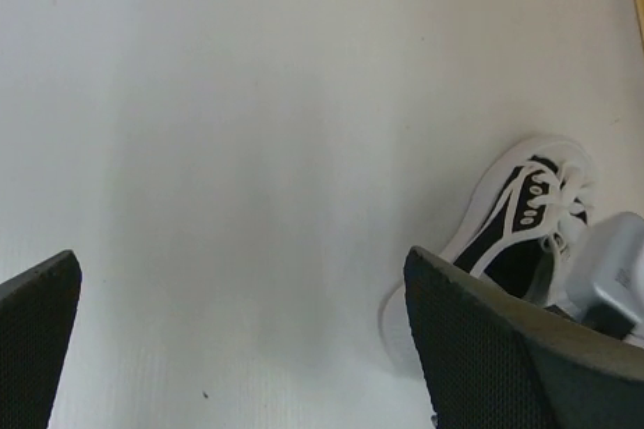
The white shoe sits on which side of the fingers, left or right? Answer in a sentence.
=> With respect to the fingers, the white shoe is located on the right.
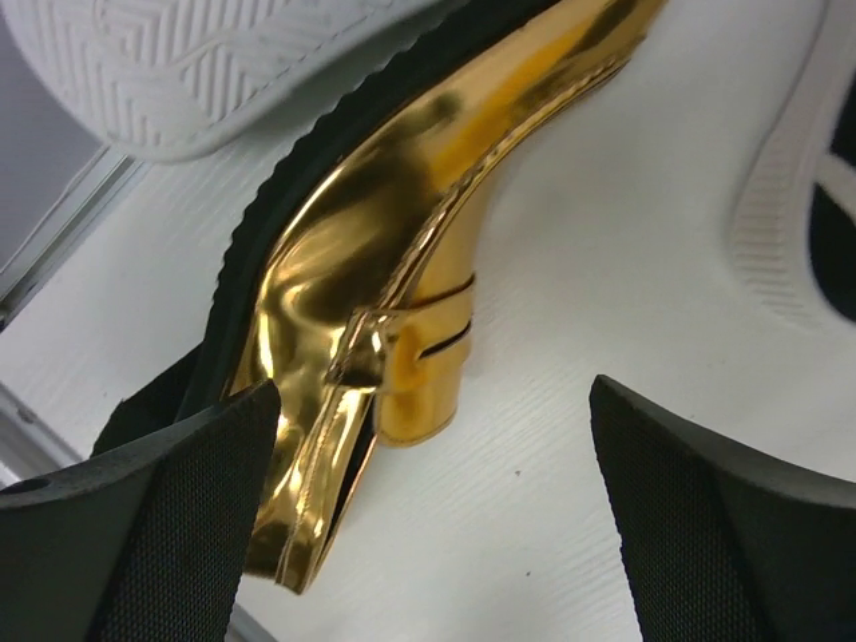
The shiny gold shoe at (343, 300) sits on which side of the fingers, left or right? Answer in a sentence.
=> With respect to the fingers, the shiny gold shoe at (343, 300) is located on the left.
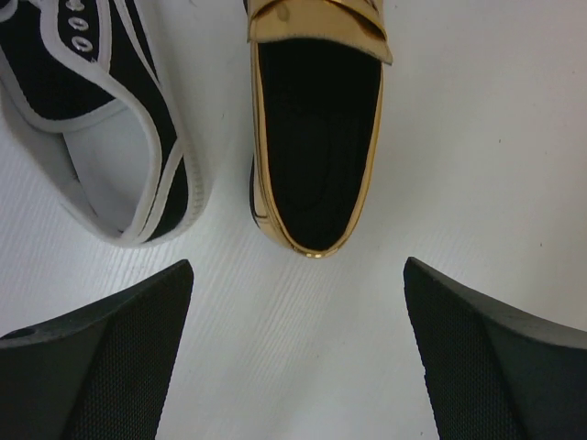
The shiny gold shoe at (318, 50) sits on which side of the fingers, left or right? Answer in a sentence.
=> With respect to the fingers, the shiny gold shoe is located on the right.
